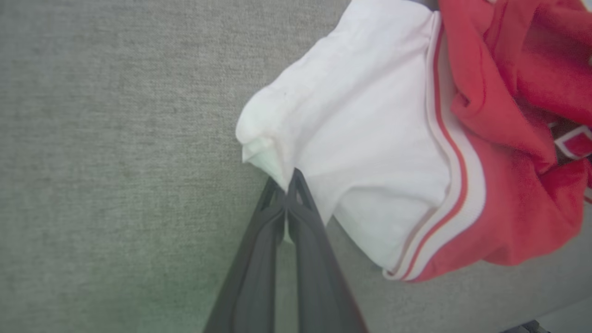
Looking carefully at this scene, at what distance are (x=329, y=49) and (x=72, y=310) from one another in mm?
163

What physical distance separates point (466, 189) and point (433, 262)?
4.1cm

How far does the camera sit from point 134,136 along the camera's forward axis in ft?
0.319

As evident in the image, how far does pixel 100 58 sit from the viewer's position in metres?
0.099

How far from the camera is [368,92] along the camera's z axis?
4.63 inches

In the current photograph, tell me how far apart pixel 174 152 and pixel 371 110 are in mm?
97

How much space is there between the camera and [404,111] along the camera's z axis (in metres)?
0.121

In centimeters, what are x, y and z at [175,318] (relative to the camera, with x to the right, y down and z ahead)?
(-5.1, 6.8, 9.4)

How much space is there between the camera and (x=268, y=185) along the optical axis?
93 mm

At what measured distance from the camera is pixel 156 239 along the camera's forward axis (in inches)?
3.72

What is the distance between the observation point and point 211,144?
103mm

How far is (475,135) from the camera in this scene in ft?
0.397

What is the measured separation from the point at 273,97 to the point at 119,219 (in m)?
0.083

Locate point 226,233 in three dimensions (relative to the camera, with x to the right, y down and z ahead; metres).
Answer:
(-0.030, 0.033, 0.100)

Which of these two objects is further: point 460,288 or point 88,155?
point 460,288

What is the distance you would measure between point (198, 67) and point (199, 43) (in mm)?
13

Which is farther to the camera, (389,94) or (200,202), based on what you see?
(389,94)

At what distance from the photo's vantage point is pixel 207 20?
0.111m

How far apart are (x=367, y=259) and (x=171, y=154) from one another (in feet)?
0.351

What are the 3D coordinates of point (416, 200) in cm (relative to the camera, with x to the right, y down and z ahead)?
(6.2, 2.1, 11.2)

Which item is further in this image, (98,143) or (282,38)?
(282,38)
